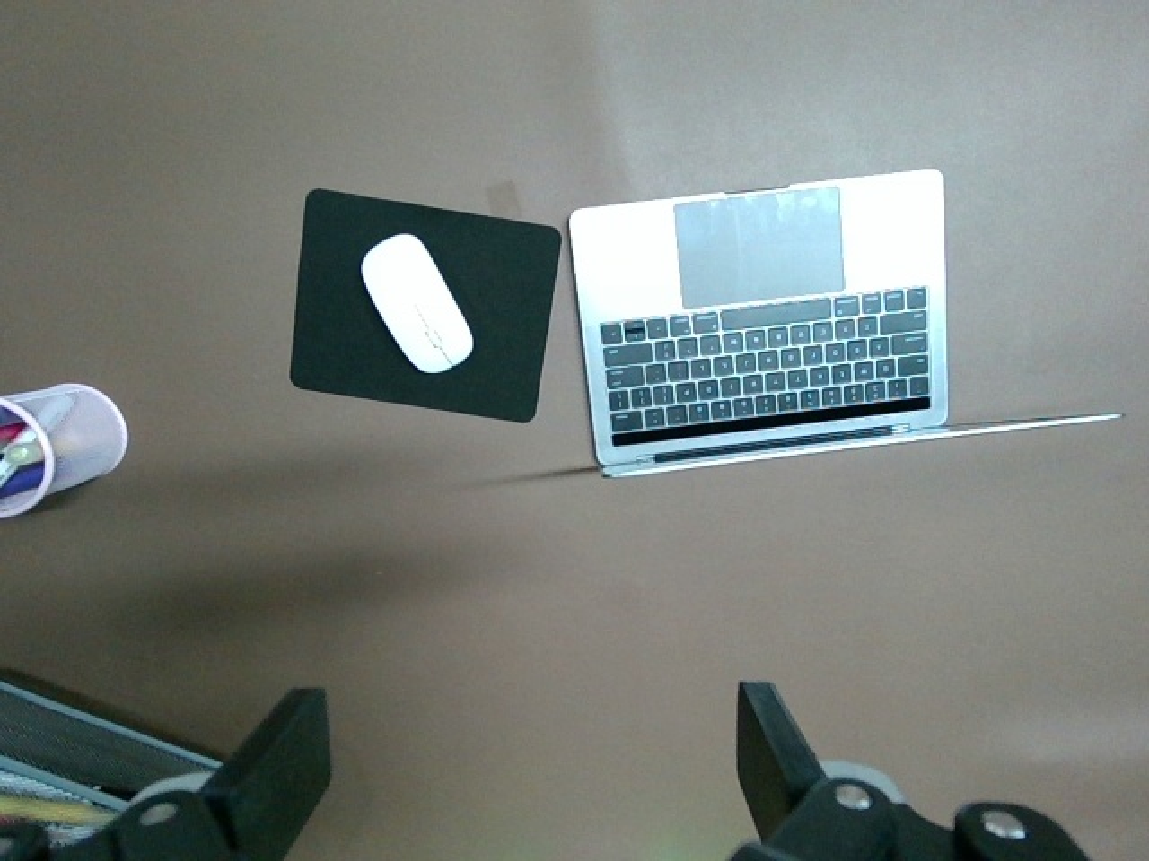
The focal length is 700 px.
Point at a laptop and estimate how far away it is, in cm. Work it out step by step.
Location: (763, 323)
Edges: (584, 344), (944, 302)
Apparent size = sqrt((944 - 584)**2 + (344 - 302)**2) = 362 px
Actual size ~ 30.0 cm
Depth = focal length * actual size / apparent size = 700 * 30.0 / 362 = 58.0 cm
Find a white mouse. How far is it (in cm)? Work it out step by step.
Location: (404, 282)
Edges: (384, 240), (448, 369)
Apparent size = sqrt((448 - 384)**2 + (369 - 240)**2) = 144 px
Actual size ~ 11.2 cm
Depth = focal length * actual size / apparent size = 700 * 11.2 / 144 = 54.4 cm
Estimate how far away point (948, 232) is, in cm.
56.7
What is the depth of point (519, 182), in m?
0.554
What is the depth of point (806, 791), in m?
0.111
